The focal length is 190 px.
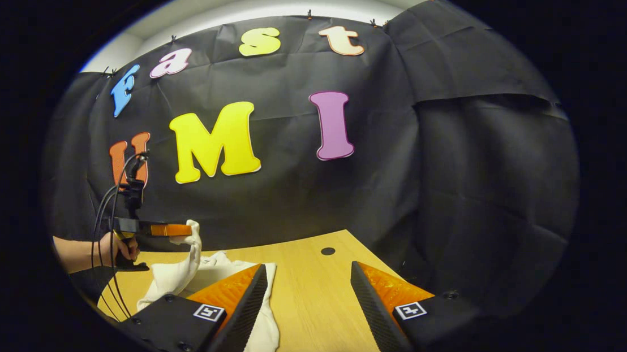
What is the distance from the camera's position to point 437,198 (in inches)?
25.32

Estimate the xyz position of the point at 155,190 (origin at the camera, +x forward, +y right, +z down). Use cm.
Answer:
(53.8, -65.6, 5.3)

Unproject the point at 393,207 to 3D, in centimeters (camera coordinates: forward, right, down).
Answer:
(74.6, 36.0, 15.3)

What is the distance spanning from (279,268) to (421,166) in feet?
2.493

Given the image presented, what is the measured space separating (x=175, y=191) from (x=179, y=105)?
15.87 inches

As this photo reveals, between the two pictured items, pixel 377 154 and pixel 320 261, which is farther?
pixel 377 154

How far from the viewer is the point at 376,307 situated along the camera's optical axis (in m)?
0.072

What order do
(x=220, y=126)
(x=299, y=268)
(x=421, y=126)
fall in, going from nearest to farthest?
(x=299, y=268) → (x=220, y=126) → (x=421, y=126)

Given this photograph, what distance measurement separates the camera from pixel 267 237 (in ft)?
2.263

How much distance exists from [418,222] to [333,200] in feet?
1.458

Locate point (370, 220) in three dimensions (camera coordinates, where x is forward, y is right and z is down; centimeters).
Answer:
(75.7, 25.8, 22.3)

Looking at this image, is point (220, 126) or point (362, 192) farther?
point (362, 192)

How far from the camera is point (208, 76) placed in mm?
567

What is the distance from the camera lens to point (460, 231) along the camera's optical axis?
0.510 meters

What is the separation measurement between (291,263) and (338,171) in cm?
43.0

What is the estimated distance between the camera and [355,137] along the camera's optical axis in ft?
2.315

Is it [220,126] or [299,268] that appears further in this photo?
[220,126]

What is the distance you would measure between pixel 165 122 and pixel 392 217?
3.605 ft

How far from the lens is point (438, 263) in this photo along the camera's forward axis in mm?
587

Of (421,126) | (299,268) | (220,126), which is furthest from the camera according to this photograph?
(421,126)

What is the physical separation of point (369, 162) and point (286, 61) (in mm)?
622

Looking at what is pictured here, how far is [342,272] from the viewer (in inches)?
18.52

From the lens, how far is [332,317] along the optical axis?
0.287m
